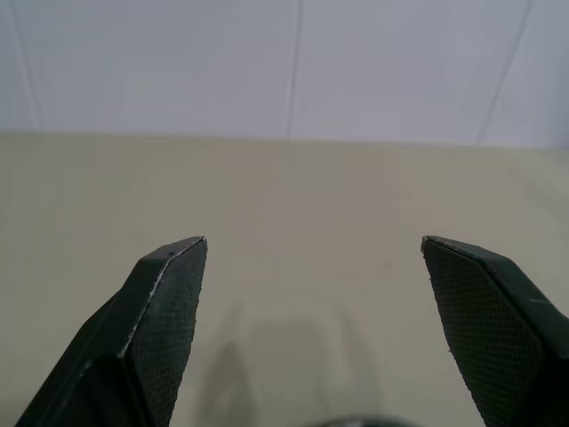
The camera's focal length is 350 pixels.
Between the point at <293, 113> and the point at <128, 376>, what's the distance?
A. 19.4 in
B. 11.9 in
A.
Quick one: the point at <123, 318> nearer the lens than the point at <508, 83>?
A. Yes
B. No
A.
Which one's further back, the point at <202, 253> or the point at <156, 289>?
A. the point at <202, 253>
B. the point at <156, 289>
A.
At what distance from the camera does the point at <500, 84> appear?
A. 14.0 in
B. 21.0 in
C. 9.4 in
D. 31.3 in
B.
Which is closer to the camera if you compare the point at <293, 113> and the point at <128, 376>?
A. the point at <293, 113>
B. the point at <128, 376>
B.
Tell me how far it is between the point at <123, 318> and the point at <508, 83>.
A. 25.3 in
B. 17.5 in
A.
